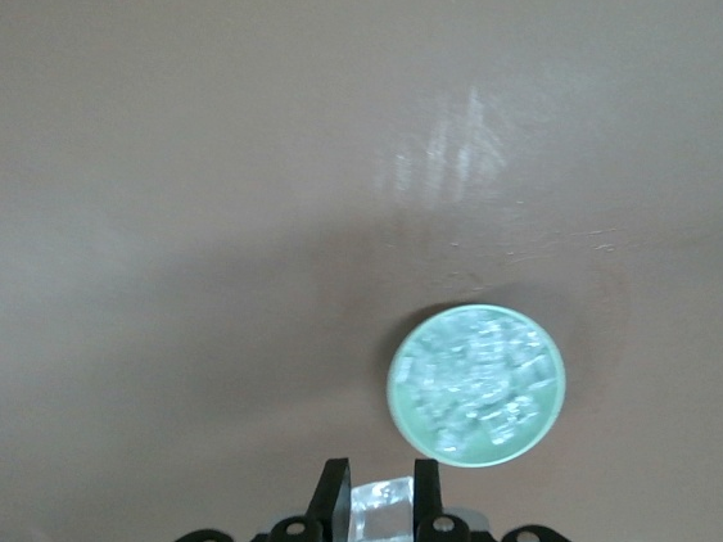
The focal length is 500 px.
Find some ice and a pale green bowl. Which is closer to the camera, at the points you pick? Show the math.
Ice: at (380, 533), depth: about 16.5 cm
Pale green bowl: at (480, 454), depth: about 40.4 cm
Comparison: 16.5 < 40.4
Closer: ice
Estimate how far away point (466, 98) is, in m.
0.385
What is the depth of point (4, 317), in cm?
41.8
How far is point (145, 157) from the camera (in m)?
0.391
